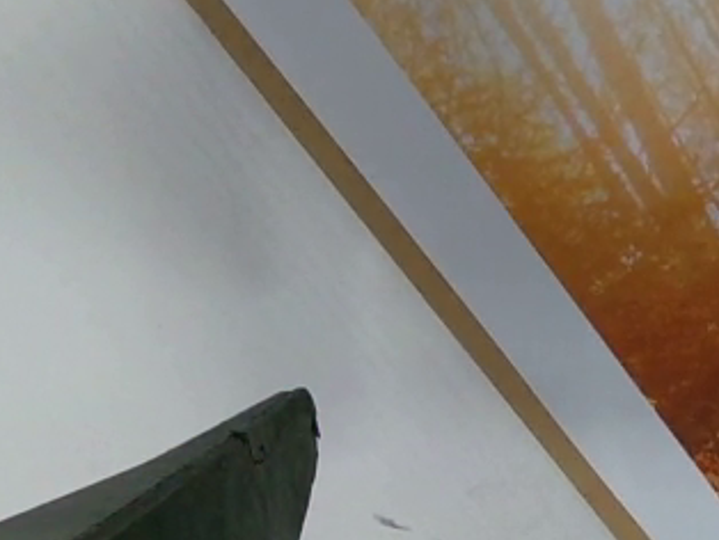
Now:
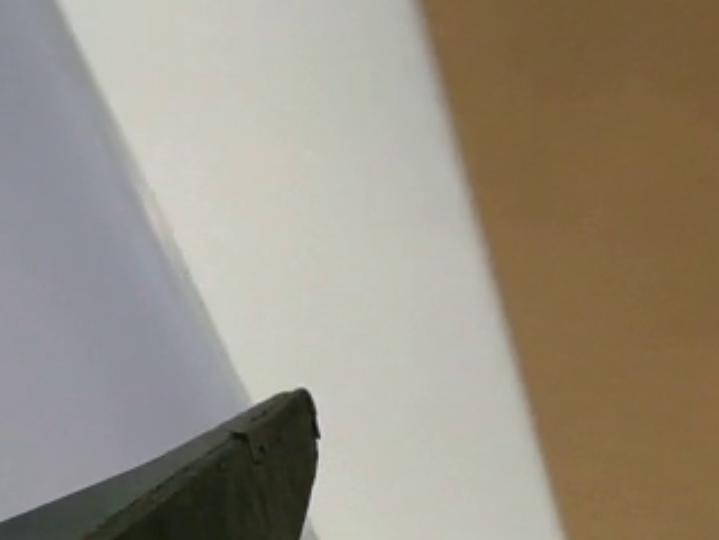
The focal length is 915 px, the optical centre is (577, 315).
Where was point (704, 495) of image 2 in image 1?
out of view
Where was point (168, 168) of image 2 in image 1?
out of view
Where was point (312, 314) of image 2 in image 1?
out of view
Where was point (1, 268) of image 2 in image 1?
out of view
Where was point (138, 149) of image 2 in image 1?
out of view
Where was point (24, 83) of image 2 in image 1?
out of view
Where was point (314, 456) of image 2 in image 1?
on the gripper
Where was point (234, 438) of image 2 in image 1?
on the gripper
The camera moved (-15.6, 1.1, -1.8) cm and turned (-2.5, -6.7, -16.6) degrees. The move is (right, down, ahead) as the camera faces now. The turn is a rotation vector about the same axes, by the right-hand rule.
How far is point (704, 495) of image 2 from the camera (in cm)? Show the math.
In image 1: out of view, so can't triangulate
Depth ≈ 29.4 cm
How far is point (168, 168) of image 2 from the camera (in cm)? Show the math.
In image 1: out of view, so can't triangulate
Depth ≈ 33.3 cm
